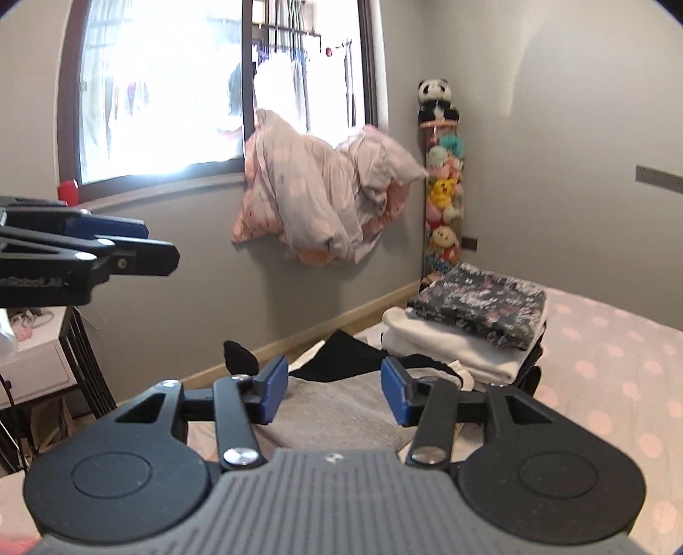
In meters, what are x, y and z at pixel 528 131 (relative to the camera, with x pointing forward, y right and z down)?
(1.592, 1.214, -0.976)

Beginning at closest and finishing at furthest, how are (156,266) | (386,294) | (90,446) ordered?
(90,446) → (156,266) → (386,294)

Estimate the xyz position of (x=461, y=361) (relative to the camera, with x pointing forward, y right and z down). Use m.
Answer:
(0.509, 0.213, 0.130)

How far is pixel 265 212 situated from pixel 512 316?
1077 millimetres

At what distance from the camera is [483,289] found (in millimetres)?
642

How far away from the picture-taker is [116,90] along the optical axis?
1004 mm

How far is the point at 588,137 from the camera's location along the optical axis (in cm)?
130.0

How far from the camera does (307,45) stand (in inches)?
87.72

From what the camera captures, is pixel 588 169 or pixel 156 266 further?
pixel 588 169

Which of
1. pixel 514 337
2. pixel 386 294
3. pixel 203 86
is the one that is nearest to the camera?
pixel 514 337

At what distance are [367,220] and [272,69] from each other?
145.0cm

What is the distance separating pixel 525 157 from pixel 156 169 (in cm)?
205.4

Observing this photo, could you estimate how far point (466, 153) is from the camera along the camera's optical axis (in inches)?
77.99

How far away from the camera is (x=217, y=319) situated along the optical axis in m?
1.44

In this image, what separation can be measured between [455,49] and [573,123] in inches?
39.01

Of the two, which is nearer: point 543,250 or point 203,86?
point 203,86

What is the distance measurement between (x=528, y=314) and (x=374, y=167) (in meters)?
1.26

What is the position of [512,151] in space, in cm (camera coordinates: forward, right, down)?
(172.3, 113.9, -87.3)

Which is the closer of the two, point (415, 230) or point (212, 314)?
point (212, 314)

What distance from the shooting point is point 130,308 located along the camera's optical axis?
1.15 m

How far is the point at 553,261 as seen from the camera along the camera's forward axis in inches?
67.17

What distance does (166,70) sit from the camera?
112.6cm

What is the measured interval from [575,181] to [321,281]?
5.477 feet
